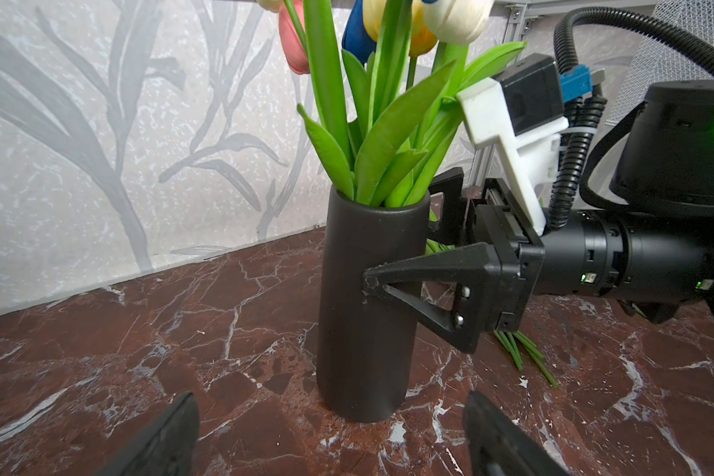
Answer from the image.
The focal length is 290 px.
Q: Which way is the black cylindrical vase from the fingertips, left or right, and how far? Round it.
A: The lateral move that lines the hand up with the black cylindrical vase is 3 cm to the right.
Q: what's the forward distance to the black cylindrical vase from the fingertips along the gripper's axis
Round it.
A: Along where the gripper points, the separation between its tips and the black cylindrical vase is 11 cm.
